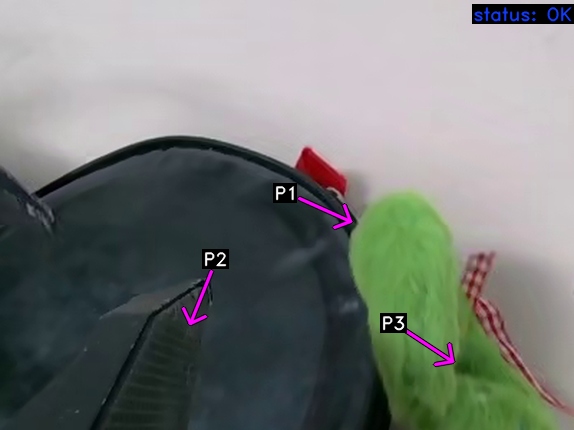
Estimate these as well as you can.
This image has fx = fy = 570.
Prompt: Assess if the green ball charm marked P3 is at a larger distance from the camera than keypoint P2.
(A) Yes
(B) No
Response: (A)

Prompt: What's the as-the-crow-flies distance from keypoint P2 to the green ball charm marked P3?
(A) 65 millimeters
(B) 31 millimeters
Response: (A)

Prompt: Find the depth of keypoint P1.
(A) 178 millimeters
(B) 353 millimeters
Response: (A)

